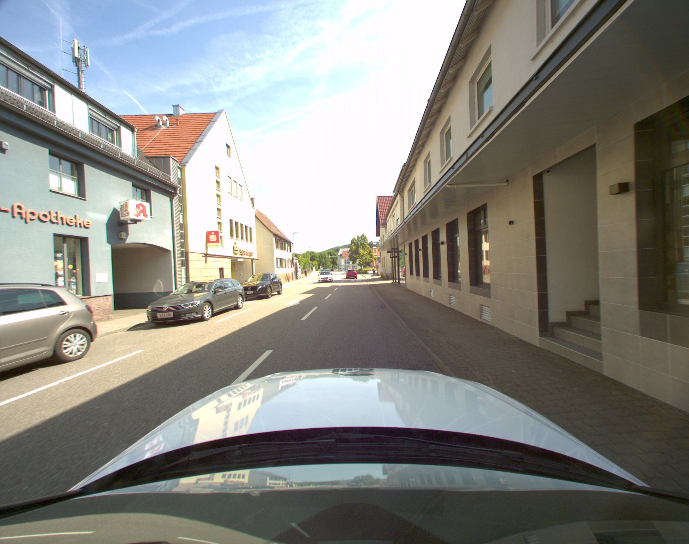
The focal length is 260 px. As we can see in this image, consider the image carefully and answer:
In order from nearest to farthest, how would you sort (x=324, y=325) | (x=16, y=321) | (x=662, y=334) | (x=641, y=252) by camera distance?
(x=662, y=334) < (x=641, y=252) < (x=16, y=321) < (x=324, y=325)

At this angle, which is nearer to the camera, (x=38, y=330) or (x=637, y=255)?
(x=637, y=255)

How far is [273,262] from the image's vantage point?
1312 inches

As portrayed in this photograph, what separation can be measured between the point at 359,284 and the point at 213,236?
14.3 metres

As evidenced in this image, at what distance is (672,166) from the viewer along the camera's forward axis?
8.13 ft

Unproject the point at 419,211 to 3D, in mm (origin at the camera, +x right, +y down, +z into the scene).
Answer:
(2036, -1705, 7518)

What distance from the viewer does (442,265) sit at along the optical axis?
943 cm

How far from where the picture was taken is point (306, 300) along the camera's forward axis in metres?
13.5

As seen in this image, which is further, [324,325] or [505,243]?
[324,325]

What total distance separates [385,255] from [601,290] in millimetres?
30721

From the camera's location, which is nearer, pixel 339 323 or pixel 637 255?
pixel 637 255

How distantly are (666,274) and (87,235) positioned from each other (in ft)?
47.6

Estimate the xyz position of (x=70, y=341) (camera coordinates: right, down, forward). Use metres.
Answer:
(-5.42, 1.36, 5.01)

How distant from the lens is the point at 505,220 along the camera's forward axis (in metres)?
5.10

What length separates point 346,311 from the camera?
9538 millimetres

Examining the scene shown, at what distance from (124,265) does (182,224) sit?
11.3 ft

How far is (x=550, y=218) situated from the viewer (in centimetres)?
2324

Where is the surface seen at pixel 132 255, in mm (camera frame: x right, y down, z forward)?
(-11364, -774, 13527)

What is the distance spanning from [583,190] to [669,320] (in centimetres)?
172

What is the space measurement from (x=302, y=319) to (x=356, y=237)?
6731 centimetres

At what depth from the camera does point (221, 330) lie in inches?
270

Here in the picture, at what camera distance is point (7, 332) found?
403cm

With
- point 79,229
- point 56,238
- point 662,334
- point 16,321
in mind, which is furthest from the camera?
point 79,229
